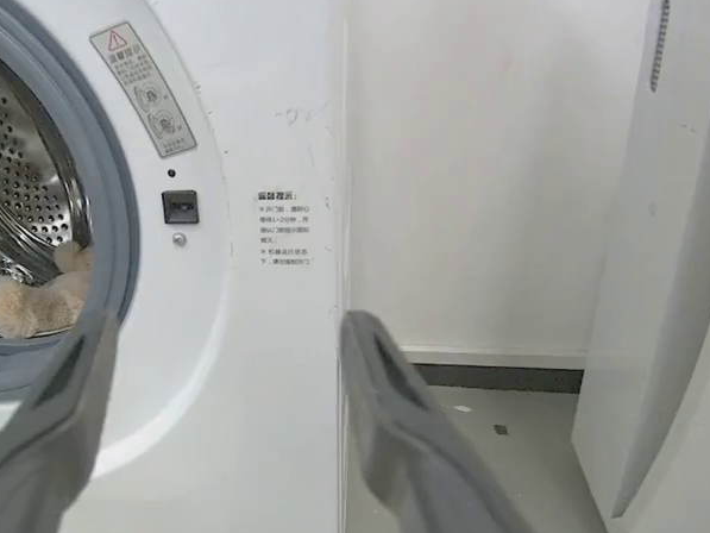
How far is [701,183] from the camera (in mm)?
547

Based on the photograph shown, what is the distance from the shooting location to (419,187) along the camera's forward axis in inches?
34.71

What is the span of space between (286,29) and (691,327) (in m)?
0.479

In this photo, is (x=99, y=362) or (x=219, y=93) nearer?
(x=99, y=362)

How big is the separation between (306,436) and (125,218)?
197 millimetres

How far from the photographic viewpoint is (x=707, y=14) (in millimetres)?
525

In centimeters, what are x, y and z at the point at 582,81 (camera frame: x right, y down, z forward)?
(27.5, -23.0, 81.8)

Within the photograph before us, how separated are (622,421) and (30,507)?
71.3 centimetres

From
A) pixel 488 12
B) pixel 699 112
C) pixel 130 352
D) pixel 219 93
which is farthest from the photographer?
pixel 488 12

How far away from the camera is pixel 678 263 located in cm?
58.0

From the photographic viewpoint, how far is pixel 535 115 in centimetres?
83.8

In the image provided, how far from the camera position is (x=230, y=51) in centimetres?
31.0

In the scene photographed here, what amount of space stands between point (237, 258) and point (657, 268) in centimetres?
43.3

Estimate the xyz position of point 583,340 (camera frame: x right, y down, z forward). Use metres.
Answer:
(0.333, 0.113, 0.967)

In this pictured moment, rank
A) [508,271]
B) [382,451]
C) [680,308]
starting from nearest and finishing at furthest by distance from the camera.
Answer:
[382,451], [680,308], [508,271]

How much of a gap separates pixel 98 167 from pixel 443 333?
0.717m

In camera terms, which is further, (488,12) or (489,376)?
(489,376)

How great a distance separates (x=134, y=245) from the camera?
1.252ft

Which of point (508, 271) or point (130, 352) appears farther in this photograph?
point (508, 271)

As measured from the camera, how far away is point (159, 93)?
13.24 inches

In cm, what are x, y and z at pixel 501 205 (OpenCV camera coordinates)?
(19.7, -8.5, 88.8)

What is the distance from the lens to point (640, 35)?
31.36 inches

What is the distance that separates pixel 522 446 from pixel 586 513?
0.128 meters
